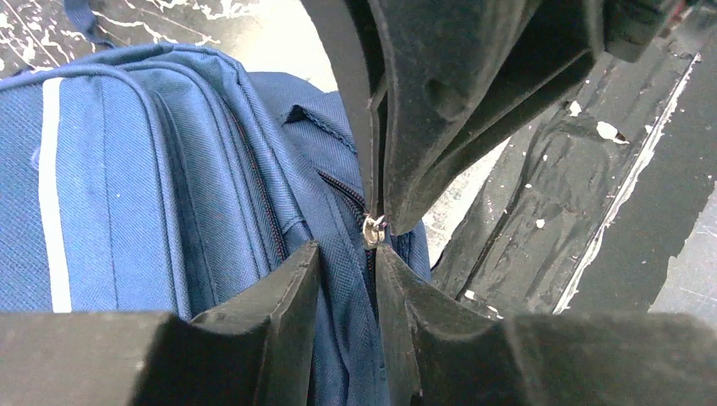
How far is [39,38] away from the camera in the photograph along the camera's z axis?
33.6 cm

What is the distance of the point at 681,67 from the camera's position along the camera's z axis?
0.933 ft

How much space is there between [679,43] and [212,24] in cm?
38.8

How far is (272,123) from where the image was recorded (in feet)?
0.564

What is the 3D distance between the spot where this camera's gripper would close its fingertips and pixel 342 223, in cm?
1.1

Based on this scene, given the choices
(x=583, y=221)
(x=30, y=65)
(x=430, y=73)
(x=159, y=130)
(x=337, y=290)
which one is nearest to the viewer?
(x=430, y=73)

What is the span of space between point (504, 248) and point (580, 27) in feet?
0.754

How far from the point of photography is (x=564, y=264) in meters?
0.274

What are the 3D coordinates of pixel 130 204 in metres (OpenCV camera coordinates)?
(-0.094, -0.001, 0.154)

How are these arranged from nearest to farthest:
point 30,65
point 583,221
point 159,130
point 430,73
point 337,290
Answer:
point 430,73, point 337,290, point 159,130, point 583,221, point 30,65

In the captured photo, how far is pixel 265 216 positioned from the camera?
16.0 cm

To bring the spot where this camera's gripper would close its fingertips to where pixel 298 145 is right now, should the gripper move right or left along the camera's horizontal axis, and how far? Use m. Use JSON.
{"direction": "left", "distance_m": 0.025}

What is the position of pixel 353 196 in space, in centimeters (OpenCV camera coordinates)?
(0.1, -0.4, 16.4)

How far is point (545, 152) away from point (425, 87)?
26.5 cm

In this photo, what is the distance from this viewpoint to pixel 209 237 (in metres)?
0.160

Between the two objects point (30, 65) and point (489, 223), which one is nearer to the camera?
point (489, 223)

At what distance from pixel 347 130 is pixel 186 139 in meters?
0.077

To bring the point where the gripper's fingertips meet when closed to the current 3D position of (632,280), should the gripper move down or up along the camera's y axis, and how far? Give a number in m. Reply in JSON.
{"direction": "down", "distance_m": 0.037}

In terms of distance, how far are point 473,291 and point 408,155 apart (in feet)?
0.727

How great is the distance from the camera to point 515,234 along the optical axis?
0.929 ft

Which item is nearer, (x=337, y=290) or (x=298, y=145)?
(x=337, y=290)

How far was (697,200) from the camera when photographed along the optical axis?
26.9 centimetres

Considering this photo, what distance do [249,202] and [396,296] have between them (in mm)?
93

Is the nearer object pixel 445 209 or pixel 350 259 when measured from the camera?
pixel 350 259

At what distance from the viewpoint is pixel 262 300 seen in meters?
0.085

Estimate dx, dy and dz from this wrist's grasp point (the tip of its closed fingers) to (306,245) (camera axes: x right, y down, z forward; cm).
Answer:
(-1.5, -0.3, -1.3)

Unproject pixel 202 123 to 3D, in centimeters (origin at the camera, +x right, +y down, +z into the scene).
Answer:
(-7.0, -3.9, 17.1)
